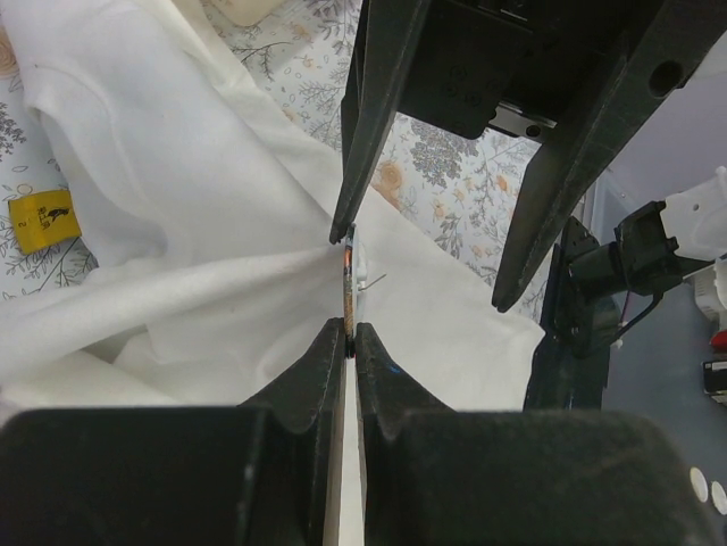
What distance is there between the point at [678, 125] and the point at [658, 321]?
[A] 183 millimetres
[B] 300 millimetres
[B]
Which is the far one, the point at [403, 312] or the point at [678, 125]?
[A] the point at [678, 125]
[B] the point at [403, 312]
[A]
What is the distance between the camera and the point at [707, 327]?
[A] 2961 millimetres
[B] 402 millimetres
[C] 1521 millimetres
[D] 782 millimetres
[D]
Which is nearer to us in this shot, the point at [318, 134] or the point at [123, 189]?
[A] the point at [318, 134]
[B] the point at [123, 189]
[B]
